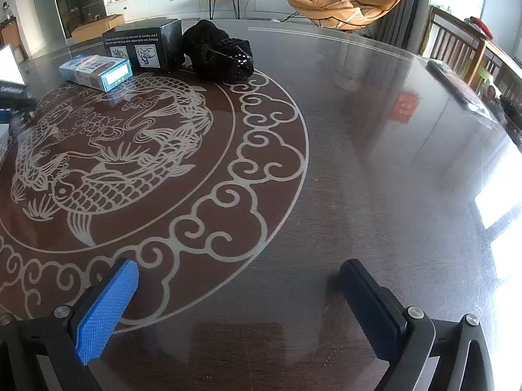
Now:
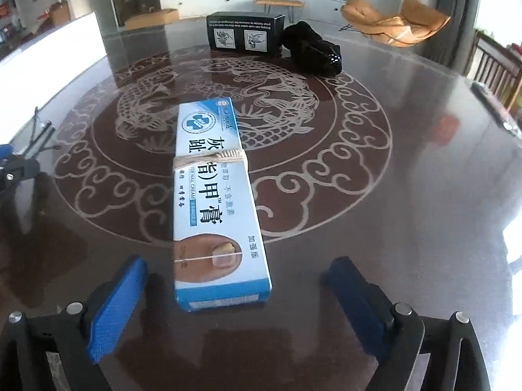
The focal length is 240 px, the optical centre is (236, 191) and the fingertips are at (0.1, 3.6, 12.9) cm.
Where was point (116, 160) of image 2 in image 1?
[8, 229]
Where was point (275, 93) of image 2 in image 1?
[161, 119]
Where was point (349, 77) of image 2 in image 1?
[265, 77]
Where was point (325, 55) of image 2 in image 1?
[230, 57]
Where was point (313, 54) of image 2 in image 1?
[215, 58]
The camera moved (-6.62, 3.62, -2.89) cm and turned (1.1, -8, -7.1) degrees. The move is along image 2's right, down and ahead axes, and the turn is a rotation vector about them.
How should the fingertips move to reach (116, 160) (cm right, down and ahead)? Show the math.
Match in image 1: (8, 229)
Lens distortion: too large to triangulate
Estimated depth ≈ 17.4 cm
Right of the camera ≈ -9.6 cm
Down from the camera ≈ -2.5 cm
Offset = (right, down, depth) - fingertips = (-9.6, -2.5, 17.4) - (0.1, 3.6, 12.9) = (-9.7, -6.1, 4.5) cm
Between the fingers? no
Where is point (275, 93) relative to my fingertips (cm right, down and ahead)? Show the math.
Match in image 1: (161, 119)
Lens distortion: too large to triangulate
Estimated depth ≈ 22.1 cm
Right of the camera ≈ 3.9 cm
Down from the camera ≈ -9.8 cm
Offset = (right, down, depth) - fingertips = (3.9, -9.8, 22.1) - (0.1, 3.6, 12.9) = (3.8, -13.4, 9.2) cm
Between the fingers? no
